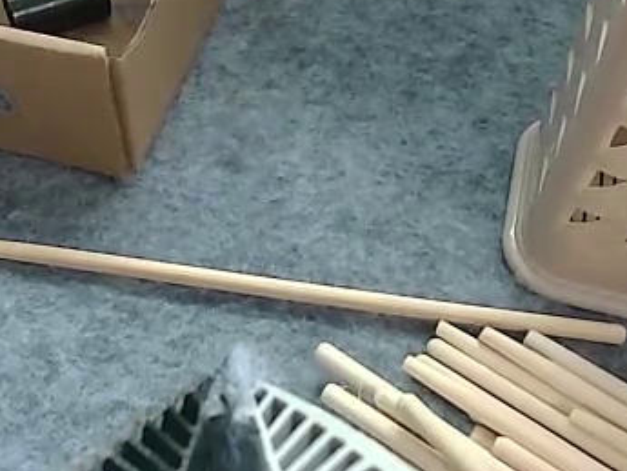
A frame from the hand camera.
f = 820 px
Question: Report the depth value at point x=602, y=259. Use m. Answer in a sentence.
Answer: Point x=602, y=259 sits 0.227 m from the camera.

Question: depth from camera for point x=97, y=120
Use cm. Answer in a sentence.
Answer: Point x=97, y=120 is at a depth of 23.9 cm.

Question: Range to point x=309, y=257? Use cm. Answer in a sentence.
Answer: Point x=309, y=257 lies at roughly 24.7 cm from the camera.

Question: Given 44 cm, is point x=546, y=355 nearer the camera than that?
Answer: yes

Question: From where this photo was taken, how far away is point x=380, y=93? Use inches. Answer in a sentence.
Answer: Point x=380, y=93 lies at roughly 11.4 in from the camera.

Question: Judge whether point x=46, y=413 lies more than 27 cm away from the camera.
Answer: no

